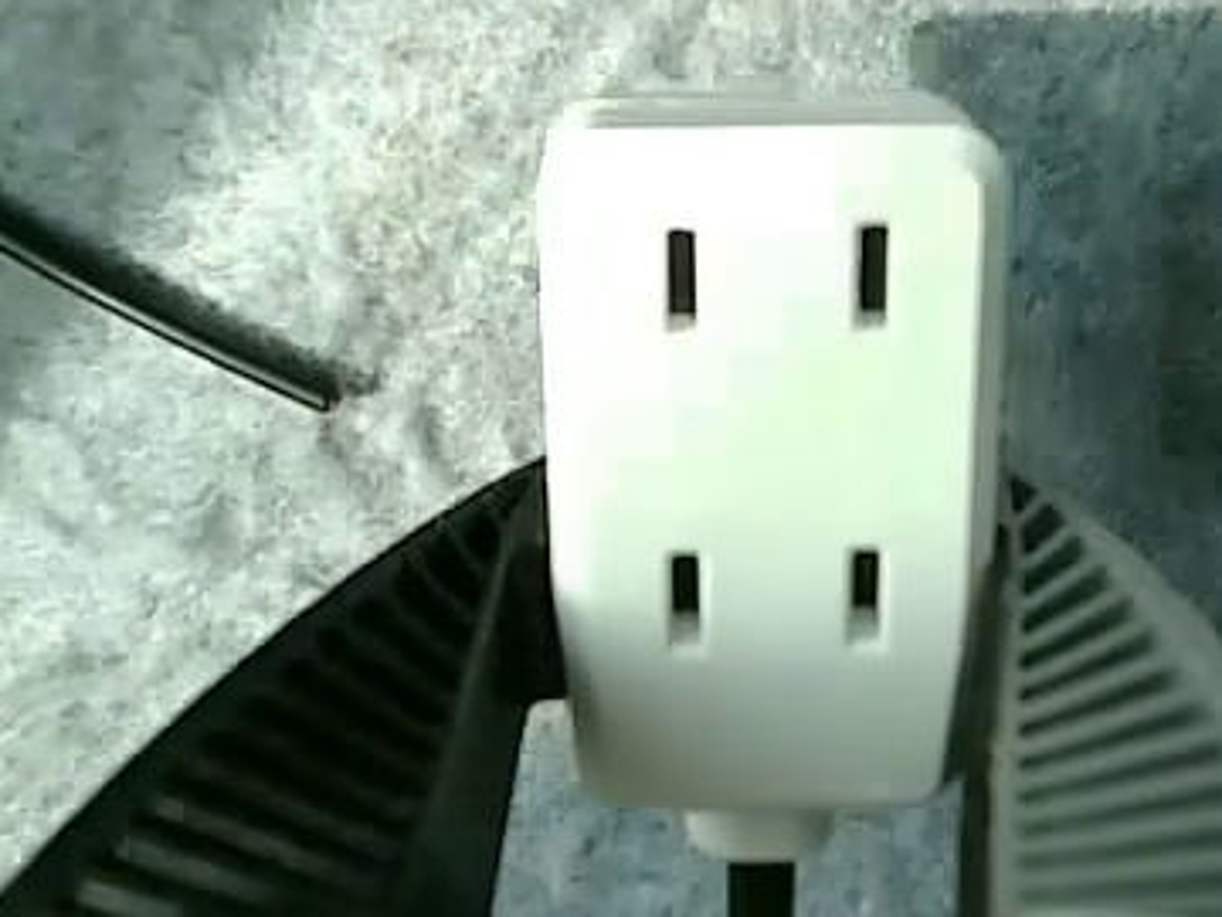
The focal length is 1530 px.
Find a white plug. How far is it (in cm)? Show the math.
Location: (775, 273)
Edge pixels: (548, 477), (996, 477)
Span in the image = 996 - 548 = 448 px
Real span: about 3.2 cm
Distance from the camera = focal length * real span / span in the image = 1530 * 3.2 / 448 = 10.9 cm
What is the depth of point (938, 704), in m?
0.115
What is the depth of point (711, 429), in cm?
10.8
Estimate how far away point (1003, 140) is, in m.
0.154
